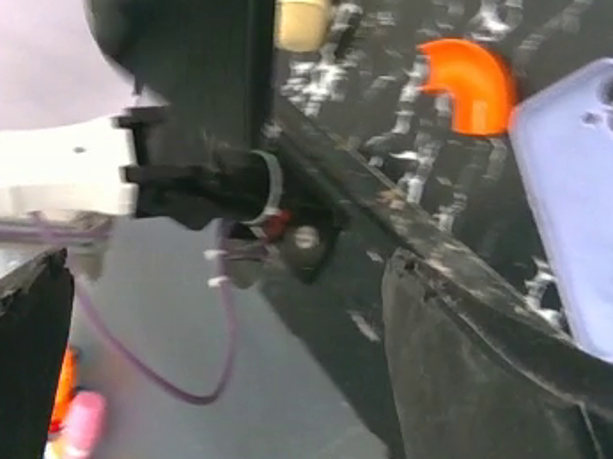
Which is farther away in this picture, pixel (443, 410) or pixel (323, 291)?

pixel (323, 291)

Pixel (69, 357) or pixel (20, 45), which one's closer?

pixel (20, 45)

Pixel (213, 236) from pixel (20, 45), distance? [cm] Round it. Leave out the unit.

31

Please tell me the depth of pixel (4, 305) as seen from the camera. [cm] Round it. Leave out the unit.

11

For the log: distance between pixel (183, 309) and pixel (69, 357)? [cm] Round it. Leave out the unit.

23

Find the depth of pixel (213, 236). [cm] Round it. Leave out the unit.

69

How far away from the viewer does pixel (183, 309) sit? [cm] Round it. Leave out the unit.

72

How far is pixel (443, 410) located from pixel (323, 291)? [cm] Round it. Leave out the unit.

45

